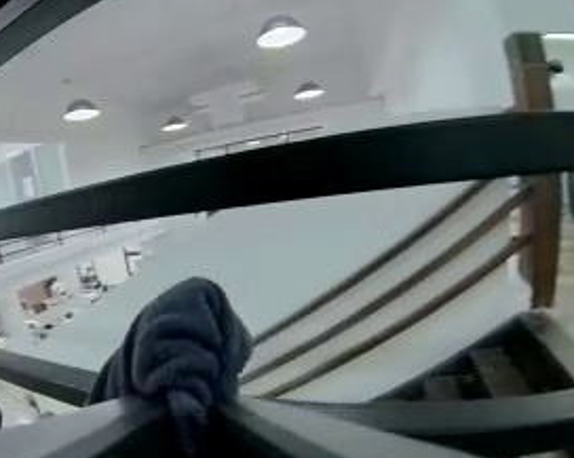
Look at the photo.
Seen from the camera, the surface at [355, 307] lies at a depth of 1.68 m.
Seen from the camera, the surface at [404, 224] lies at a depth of 1.58 m.
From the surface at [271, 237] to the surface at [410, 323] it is 0.85 m.
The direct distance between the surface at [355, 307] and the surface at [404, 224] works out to 0.48 m.
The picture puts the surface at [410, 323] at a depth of 1.63 m.
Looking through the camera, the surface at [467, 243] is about 1.53 m away.
